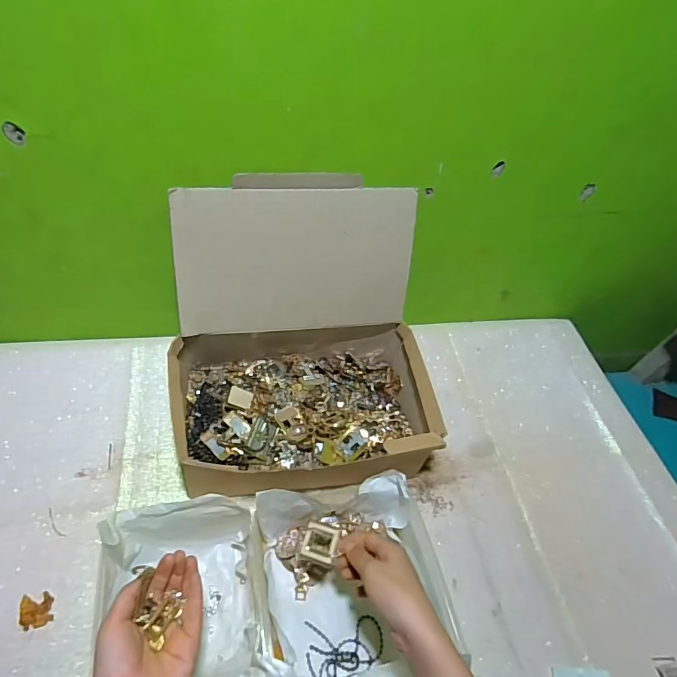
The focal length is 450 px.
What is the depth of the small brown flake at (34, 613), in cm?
49.2
